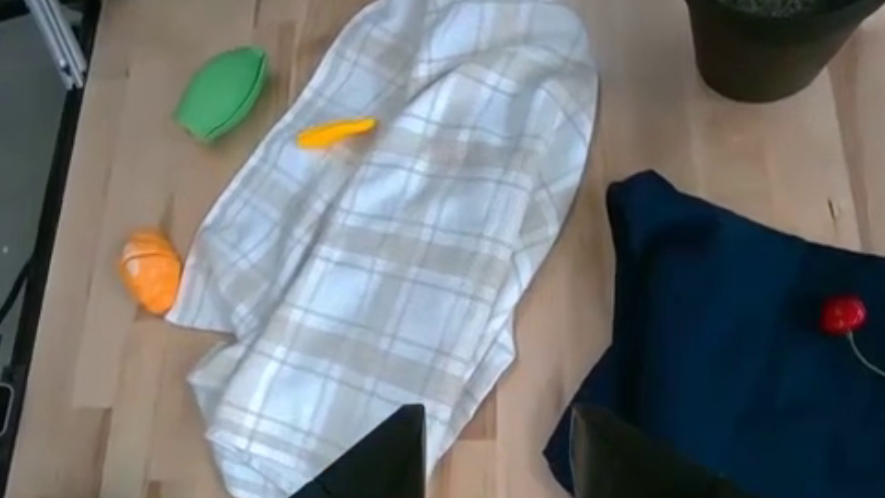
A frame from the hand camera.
Nudging the red berry located at <845, 313> so it sits nearer the image's vertical centre line means moving it which way, left or right?
A) left
B) right
Answer: A
To come at the red berry located at <845, 313> from its side facing the gripper, should you approach it from its right or left, in the camera's view?
A) left
B) right
Answer: A
